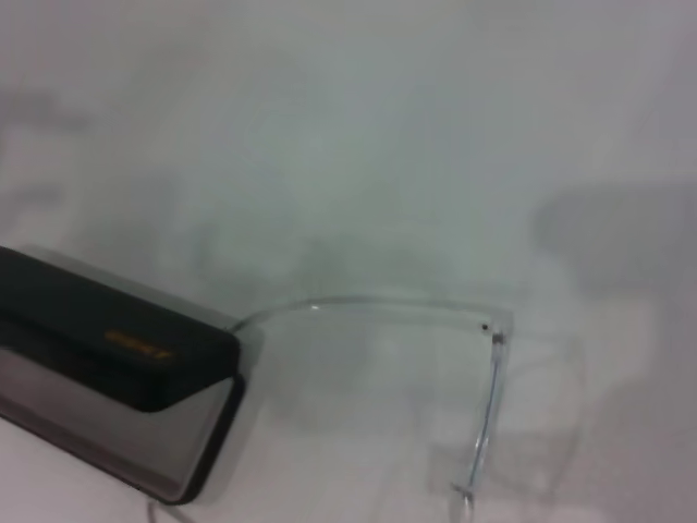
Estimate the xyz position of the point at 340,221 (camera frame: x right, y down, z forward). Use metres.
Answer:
(-0.008, -0.022, 0.351)

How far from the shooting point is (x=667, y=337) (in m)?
0.292

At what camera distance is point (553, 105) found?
1.143 ft

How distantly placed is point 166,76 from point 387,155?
0.155 m

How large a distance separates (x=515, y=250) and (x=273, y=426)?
0.145 m

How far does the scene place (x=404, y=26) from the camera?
0.390 m

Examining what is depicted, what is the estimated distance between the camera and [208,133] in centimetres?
39.1

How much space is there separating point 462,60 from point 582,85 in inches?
2.61

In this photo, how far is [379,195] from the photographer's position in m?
0.351

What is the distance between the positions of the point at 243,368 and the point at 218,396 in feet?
0.059

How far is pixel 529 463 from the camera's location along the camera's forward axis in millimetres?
287

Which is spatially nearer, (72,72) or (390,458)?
(390,458)

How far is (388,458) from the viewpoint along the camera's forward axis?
0.301 metres

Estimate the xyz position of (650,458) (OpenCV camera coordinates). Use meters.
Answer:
(0.122, 0.081, 0.277)

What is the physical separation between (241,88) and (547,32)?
17.8 cm

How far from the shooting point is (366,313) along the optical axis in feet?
1.079

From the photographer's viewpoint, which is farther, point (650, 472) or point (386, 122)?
point (386, 122)

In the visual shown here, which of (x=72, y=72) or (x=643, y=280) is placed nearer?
(x=643, y=280)

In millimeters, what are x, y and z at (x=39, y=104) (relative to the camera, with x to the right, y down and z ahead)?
(-201, -101, 423)

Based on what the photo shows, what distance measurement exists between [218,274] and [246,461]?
3.93 inches

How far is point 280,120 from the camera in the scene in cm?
38.3
